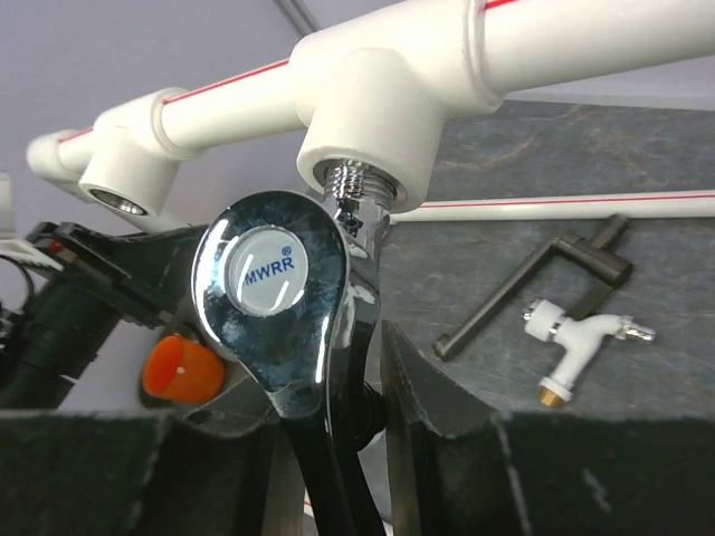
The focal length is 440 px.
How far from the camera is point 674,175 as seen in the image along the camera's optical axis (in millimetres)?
446

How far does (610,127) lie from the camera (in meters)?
0.51

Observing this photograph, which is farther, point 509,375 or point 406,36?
point 509,375

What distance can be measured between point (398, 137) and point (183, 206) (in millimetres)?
664

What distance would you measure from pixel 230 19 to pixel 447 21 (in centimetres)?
67.4

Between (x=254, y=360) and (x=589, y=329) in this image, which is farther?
(x=589, y=329)

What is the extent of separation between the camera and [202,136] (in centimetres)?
18.3

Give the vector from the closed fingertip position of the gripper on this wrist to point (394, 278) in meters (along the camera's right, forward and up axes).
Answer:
(0.054, 0.428, 0.008)

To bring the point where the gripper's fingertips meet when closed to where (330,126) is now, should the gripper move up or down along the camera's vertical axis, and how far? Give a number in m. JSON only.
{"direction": "up", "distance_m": 0.059}

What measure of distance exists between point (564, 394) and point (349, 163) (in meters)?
0.37

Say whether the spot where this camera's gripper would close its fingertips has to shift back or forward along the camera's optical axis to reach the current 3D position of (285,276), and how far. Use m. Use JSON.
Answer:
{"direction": "back", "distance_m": 0.062}

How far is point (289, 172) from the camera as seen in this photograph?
0.82 m

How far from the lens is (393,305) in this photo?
55.9 centimetres

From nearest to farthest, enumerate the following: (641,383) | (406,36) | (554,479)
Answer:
1. (554,479)
2. (406,36)
3. (641,383)

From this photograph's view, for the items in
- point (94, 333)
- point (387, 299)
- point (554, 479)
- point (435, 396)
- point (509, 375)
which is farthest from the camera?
point (387, 299)

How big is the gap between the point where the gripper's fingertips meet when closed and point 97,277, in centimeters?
23.2

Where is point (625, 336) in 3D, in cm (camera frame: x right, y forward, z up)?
(24.5, 39.3, -6.2)

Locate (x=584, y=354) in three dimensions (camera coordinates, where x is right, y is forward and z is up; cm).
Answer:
(21.1, 39.9, -7.9)

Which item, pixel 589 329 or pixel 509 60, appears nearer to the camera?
pixel 509 60

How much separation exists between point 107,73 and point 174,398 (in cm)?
45.2

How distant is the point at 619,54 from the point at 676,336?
15.20 inches

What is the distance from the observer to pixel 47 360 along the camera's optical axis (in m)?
0.28

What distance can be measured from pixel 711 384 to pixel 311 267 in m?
0.42

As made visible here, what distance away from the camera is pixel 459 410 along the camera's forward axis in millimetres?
75

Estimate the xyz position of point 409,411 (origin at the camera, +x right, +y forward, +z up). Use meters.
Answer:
(0.010, 0.077, -0.025)

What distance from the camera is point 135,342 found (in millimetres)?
711

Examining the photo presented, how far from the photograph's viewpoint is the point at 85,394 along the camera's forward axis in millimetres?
682
